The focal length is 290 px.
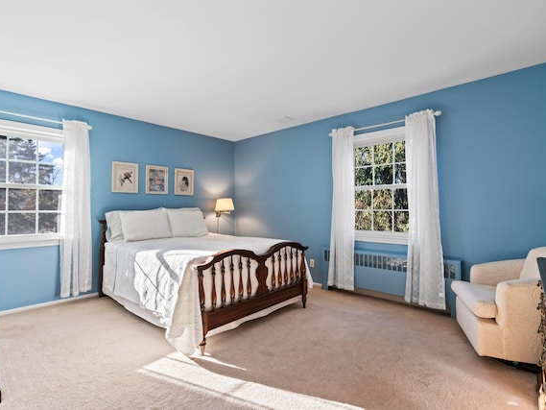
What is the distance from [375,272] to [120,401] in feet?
9.69

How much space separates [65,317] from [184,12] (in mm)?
3160

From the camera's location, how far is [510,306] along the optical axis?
6.88 ft

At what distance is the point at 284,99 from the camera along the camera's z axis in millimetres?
3540

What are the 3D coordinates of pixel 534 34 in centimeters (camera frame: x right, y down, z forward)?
(199, -130, 227)

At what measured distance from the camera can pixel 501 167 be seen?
9.72 feet

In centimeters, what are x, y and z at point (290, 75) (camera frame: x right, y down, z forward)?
(17, -128, 290)

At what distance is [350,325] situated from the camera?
9.47 ft

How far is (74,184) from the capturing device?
3.55 m

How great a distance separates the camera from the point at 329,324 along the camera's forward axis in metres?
2.93

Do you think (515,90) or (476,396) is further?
(515,90)

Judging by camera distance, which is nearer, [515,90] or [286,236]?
[515,90]

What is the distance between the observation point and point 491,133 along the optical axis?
9.88 feet

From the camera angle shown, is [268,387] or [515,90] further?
[515,90]

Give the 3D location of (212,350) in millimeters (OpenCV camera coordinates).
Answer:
(-492, 1184, 2377)

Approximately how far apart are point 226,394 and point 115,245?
238 centimetres

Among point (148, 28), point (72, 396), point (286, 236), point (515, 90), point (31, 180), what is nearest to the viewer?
point (72, 396)

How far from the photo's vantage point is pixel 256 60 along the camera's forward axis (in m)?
2.60

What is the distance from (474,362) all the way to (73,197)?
14.2 feet

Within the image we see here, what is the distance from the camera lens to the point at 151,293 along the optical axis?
2.67 m

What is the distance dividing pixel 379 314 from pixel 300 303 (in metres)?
0.88

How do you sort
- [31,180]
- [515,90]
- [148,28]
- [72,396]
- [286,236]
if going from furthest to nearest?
[286,236] > [31,180] > [515,90] > [148,28] > [72,396]

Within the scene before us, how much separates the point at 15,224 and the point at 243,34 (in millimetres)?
3269
